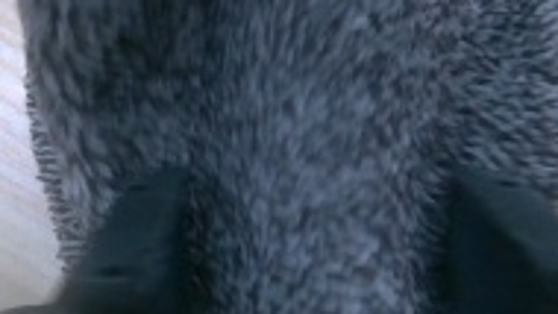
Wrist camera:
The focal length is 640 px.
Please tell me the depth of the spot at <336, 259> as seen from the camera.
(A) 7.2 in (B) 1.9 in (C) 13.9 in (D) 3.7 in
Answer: D
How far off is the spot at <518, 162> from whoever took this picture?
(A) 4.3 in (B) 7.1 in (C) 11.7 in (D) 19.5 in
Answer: A
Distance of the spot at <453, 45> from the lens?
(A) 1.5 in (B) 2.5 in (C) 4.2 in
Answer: C
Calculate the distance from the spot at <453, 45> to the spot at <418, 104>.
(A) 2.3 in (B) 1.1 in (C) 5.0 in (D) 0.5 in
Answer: D
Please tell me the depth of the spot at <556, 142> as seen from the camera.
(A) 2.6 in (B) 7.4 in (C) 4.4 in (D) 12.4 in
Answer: C
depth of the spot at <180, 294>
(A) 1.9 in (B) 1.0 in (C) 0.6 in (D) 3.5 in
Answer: D
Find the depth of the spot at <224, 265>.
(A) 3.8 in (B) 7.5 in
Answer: A
